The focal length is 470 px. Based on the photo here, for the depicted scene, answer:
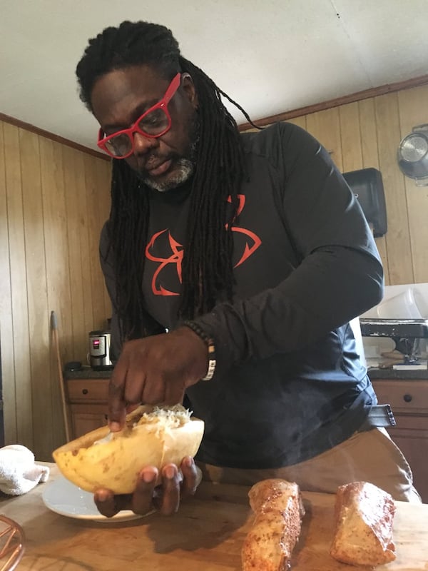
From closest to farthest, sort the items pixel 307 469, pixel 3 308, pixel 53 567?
pixel 53 567 → pixel 307 469 → pixel 3 308

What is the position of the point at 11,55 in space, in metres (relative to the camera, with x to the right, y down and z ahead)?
(-0.83, -0.94, 1.93)

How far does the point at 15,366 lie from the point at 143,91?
6.23 feet

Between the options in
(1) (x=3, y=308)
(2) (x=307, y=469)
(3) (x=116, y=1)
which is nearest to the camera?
(2) (x=307, y=469)

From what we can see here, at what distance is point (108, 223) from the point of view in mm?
1245

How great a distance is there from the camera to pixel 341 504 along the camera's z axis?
69 cm

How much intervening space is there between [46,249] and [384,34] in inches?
78.7

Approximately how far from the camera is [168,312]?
1.07 m

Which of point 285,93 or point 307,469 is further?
point 285,93

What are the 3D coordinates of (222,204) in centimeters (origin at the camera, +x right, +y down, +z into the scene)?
(2, -18, 102)

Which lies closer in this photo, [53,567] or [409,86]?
[53,567]

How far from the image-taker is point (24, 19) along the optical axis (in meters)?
1.71

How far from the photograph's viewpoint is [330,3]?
1759 millimetres

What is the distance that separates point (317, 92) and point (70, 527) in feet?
7.66

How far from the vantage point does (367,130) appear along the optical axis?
252 centimetres

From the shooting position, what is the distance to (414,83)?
2.37m

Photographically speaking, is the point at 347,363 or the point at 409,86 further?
the point at 409,86

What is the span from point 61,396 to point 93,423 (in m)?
0.24

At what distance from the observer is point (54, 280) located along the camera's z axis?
272 cm

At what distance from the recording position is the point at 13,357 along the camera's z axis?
2.42m

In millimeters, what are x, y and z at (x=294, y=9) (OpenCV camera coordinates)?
(306, -1040, 1775)

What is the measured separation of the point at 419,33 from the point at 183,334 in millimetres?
1958

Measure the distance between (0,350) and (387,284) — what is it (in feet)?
6.60
